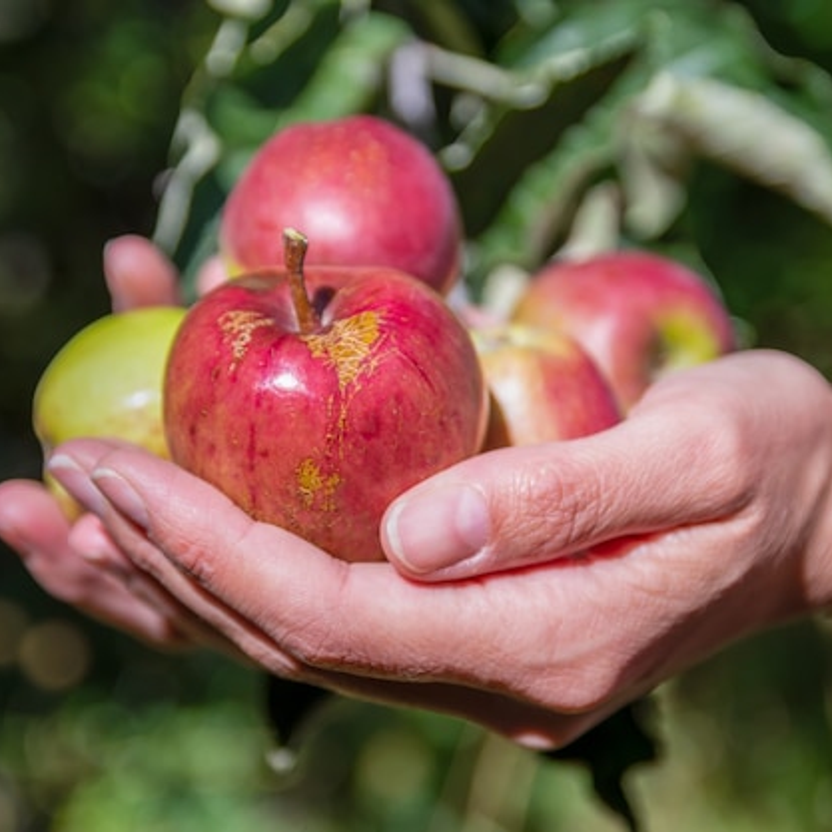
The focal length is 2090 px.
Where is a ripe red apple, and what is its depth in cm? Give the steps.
Position in the image: (324, 396)
Opposite edges: (164, 396), (483, 396)
Apparent size = 483 - 164 = 319 px
Physical size ≈ 6.5 cm
Distance from the camera = focal length * physical size / apparent size = 2090 * 6.5 / 319 = 42.6 cm
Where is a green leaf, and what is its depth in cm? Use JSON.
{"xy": [763, 148], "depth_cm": 50.7}
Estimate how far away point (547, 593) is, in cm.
42.9
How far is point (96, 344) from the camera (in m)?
0.487
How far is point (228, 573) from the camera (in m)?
0.415
